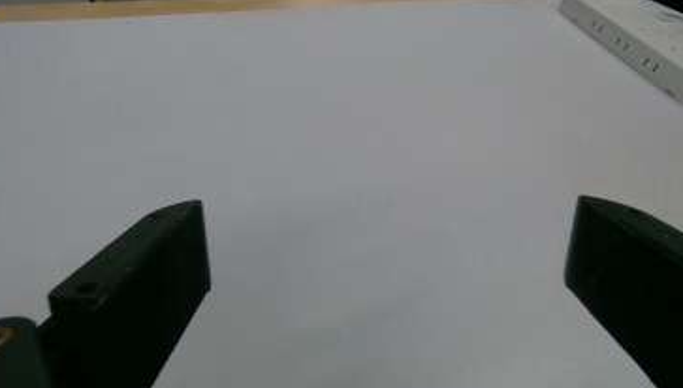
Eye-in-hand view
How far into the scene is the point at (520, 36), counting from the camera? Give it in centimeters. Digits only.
42.1
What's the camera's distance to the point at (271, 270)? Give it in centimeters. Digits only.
18.6
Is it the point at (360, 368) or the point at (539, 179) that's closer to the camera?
point at (360, 368)
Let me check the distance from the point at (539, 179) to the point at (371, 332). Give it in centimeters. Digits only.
15.3
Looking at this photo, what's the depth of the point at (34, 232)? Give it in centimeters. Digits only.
18.7
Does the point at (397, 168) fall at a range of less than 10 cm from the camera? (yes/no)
no
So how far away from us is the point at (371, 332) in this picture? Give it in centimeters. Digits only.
16.9
